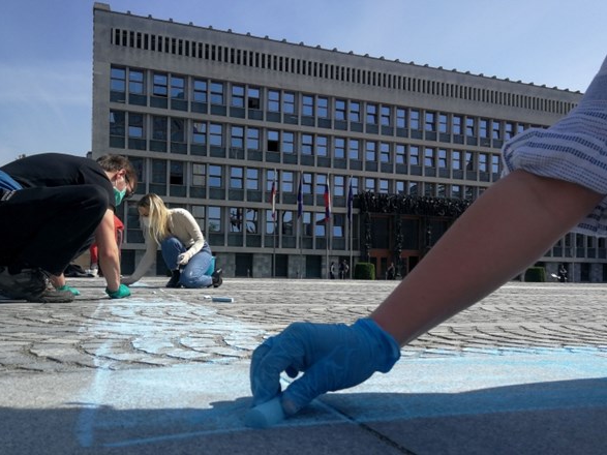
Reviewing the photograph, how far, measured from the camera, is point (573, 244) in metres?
50.8

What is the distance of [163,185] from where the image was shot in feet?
130

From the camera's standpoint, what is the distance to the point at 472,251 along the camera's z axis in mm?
1326

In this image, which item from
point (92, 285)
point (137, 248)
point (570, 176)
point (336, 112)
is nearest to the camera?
point (570, 176)

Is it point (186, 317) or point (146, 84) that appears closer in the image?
point (186, 317)

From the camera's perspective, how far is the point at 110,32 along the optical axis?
38844mm

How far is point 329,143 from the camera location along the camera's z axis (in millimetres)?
44464

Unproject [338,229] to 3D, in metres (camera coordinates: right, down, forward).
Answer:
(2.53, 0.11, 43.77)

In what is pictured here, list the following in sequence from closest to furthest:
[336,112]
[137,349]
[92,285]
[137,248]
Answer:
[137,349] < [92,285] < [137,248] < [336,112]

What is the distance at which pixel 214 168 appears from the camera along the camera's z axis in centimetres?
4098

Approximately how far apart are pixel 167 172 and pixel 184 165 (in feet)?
4.03

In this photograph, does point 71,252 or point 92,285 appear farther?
point 92,285

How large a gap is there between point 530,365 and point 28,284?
3.70 meters

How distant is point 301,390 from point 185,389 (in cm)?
54

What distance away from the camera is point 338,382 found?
1.38 meters

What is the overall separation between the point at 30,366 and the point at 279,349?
1.22m

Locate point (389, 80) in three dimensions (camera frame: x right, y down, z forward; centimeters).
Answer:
(651, -1118, 4605)

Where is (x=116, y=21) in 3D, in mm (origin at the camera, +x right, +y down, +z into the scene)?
(-11961, -13184, 38843)

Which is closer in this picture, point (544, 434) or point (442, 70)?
point (544, 434)

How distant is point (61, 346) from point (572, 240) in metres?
54.0

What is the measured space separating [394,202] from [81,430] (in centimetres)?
4444

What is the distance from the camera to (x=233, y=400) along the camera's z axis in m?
1.61

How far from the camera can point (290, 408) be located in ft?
4.50
